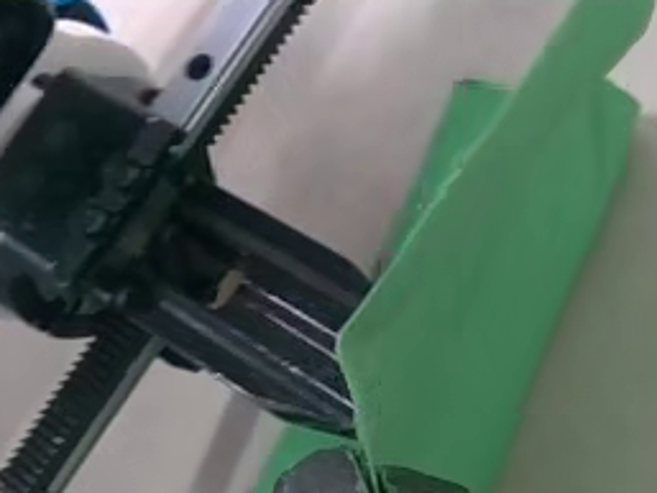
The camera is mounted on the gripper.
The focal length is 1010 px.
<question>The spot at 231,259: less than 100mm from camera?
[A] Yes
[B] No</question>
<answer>B</answer>
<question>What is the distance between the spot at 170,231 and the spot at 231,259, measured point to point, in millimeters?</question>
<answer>13mm</answer>
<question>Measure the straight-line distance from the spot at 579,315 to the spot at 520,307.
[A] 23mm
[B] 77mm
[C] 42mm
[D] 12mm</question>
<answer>A</answer>
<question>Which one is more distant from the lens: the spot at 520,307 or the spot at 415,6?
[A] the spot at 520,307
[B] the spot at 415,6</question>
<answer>B</answer>
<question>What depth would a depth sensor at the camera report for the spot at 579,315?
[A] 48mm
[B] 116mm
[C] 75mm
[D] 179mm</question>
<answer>D</answer>
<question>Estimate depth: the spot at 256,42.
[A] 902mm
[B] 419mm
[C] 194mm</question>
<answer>C</answer>
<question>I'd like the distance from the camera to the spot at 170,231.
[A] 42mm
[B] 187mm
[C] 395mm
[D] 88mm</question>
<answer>B</answer>
